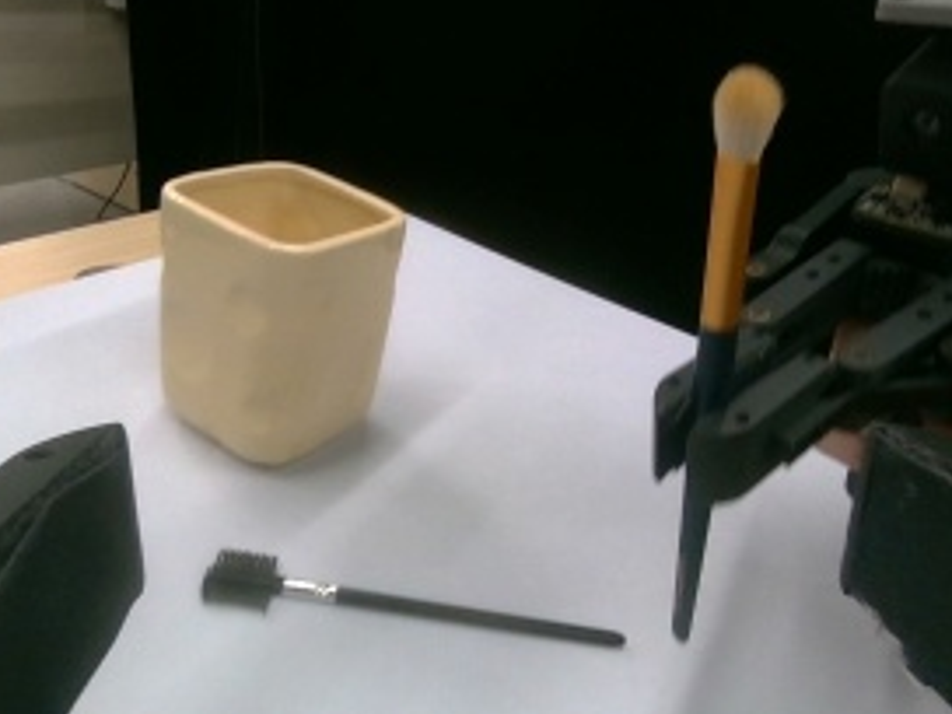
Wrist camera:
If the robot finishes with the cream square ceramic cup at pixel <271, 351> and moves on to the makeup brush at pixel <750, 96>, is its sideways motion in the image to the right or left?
Right.
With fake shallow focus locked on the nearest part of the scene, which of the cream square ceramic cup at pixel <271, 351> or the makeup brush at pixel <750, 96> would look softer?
The cream square ceramic cup.
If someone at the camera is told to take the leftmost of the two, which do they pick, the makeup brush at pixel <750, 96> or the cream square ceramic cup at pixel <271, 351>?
The cream square ceramic cup.
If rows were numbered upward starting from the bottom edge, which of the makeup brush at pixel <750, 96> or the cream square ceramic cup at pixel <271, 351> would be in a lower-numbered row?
The cream square ceramic cup.
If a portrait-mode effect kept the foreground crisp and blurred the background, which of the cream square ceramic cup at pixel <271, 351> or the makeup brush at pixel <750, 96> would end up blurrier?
The cream square ceramic cup.
